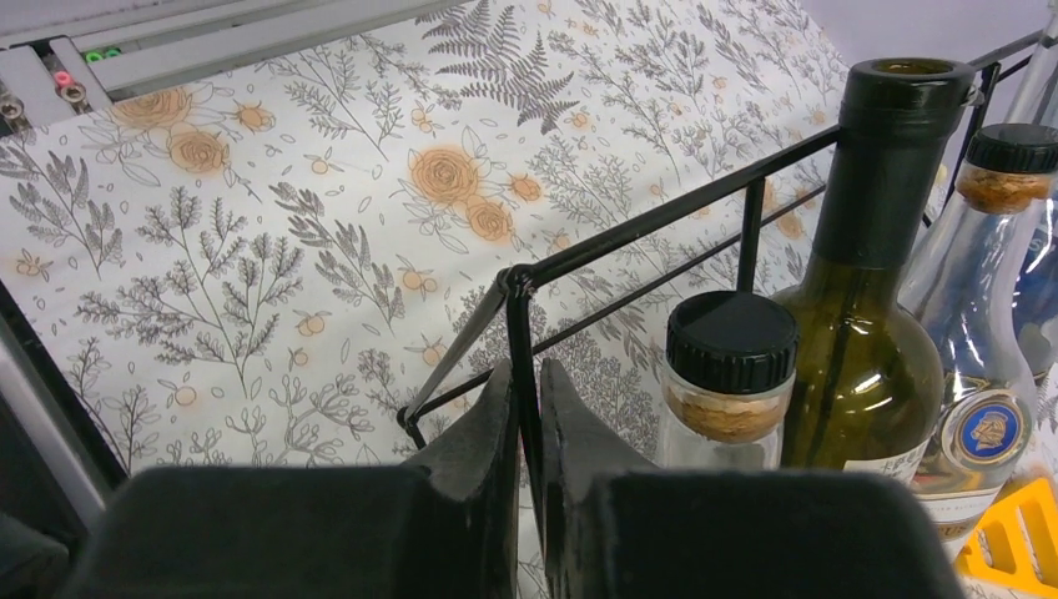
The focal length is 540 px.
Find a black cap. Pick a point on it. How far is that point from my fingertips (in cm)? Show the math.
Where the fingertips would meet: pixel (531, 372), depth ≈ 14.9 cm
Black cap: pixel (732, 330), depth ≈ 12.5 cm
Ahead = object depth − fingertip depth = 12.5 − 14.9 = -2.4 cm
Right of the fingertips ≈ 4.7 cm
Down from the fingertips ≈ -1.3 cm
Total distance = √(ahead² + right² + down²) = √((-2.4)² + 4.7² + (-1.3)²) = 5.4 cm
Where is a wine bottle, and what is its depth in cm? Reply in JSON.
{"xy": [868, 383], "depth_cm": 17.2}
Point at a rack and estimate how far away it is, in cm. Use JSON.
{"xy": [519, 280], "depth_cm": 11.4}
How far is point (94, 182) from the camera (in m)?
0.279
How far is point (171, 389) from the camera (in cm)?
26.1
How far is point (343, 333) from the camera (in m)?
0.298
